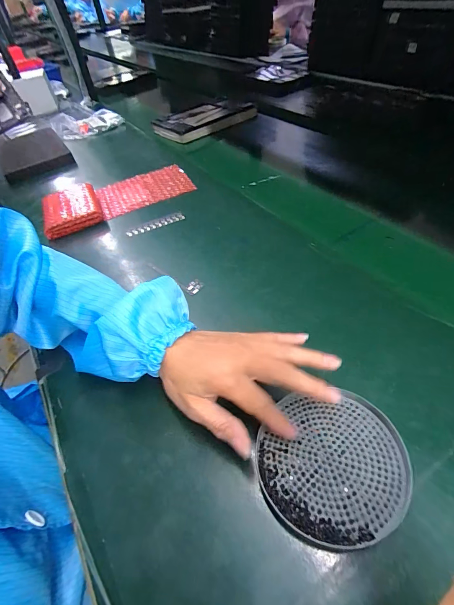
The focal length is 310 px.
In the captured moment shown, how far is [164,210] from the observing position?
21.04 inches

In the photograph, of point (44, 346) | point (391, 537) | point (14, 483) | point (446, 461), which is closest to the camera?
point (391, 537)

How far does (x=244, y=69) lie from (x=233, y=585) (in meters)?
1.508

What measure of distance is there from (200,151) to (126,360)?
591 mm

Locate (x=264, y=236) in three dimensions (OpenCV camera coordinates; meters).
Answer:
(0.057, -0.099, 0.464)

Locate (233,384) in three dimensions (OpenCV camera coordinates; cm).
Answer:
(0.5, 6.3, 24.0)

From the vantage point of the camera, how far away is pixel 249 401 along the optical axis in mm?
245

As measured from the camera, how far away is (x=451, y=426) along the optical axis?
257 millimetres

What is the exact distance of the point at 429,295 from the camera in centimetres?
35.4

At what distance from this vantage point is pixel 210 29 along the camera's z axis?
147.8cm

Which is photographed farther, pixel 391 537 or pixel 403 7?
pixel 403 7

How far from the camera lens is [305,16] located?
1.389 meters

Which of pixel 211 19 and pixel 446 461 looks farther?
pixel 211 19

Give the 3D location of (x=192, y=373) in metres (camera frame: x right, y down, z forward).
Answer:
(-0.028, 0.057, 0.250)

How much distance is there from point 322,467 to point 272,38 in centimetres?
169.2

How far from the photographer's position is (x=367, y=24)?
82.9 cm

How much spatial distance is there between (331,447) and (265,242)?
11.28 inches

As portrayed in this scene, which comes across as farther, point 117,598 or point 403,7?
point 403,7

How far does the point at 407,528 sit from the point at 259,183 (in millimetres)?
521

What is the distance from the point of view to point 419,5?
0.685 meters

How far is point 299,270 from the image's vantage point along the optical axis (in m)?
0.402

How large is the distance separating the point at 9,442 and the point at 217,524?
0.196 metres

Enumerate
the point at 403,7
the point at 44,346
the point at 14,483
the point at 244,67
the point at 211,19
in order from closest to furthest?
the point at 14,483
the point at 44,346
the point at 403,7
the point at 244,67
the point at 211,19
